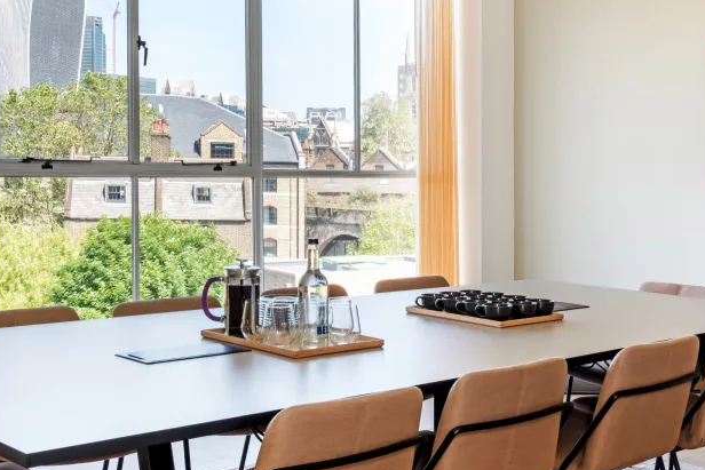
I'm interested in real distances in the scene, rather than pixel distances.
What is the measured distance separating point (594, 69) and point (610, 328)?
3773mm

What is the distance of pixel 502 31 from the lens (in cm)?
722

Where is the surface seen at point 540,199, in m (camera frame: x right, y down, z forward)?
(1.31, -0.25, 7.23)

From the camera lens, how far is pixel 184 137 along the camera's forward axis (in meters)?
5.92

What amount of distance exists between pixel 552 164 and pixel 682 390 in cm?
418

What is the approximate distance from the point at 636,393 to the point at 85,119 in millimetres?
3564

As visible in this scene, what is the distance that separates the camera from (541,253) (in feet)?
23.8

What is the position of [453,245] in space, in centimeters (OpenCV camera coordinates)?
(70, 7, 717)

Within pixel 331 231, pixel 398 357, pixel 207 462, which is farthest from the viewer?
pixel 331 231

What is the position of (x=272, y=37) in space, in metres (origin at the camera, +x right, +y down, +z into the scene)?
(-0.48, -1.20, 6.33)

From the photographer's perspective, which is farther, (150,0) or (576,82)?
(576,82)

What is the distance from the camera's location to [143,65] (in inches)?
225

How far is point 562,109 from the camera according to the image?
278 inches

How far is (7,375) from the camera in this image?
2.64 metres

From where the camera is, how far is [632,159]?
6.69 metres

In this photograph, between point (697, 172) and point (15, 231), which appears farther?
point (697, 172)

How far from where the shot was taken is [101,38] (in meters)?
5.56

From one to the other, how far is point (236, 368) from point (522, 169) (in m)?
4.91

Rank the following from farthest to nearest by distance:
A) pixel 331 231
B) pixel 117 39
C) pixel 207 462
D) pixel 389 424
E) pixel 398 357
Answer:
pixel 331 231, pixel 117 39, pixel 207 462, pixel 398 357, pixel 389 424

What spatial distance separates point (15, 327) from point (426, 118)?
4.05 meters

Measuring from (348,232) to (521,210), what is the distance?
4.47 ft

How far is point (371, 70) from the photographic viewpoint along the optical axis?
272 inches

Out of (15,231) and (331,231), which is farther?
(331,231)
